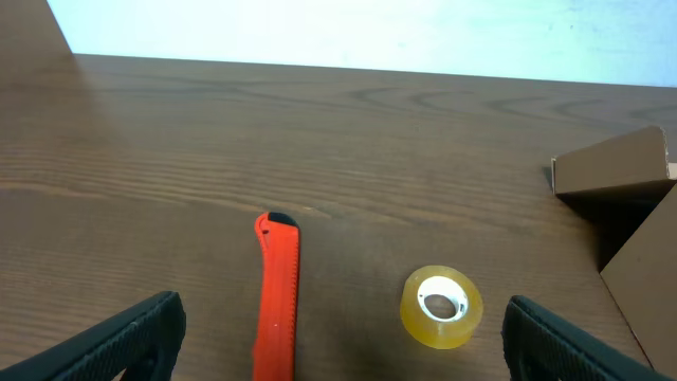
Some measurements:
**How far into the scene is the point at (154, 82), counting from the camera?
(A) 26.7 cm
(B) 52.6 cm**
B

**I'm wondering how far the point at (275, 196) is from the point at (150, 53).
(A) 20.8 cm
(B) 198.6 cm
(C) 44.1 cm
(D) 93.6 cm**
C

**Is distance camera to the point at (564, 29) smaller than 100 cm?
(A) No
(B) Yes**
B

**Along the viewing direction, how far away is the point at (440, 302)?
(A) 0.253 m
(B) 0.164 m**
A

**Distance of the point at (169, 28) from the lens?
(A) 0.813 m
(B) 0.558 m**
B

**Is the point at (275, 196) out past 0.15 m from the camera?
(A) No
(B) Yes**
B

